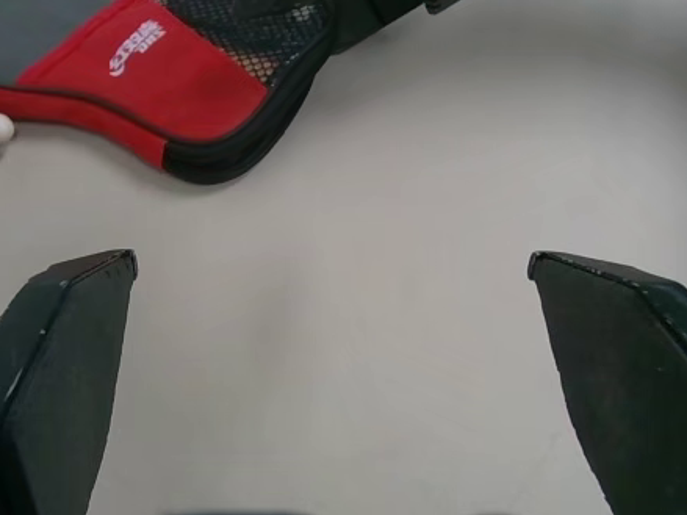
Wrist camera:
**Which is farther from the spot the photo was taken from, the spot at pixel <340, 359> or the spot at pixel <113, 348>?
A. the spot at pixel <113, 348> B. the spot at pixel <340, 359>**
B.

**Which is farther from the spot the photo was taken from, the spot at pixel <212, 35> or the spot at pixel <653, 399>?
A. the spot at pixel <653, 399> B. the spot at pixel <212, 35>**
B.

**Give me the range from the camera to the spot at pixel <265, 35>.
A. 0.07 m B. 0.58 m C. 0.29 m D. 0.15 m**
C.

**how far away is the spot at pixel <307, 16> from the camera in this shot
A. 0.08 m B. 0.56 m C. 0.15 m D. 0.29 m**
D.

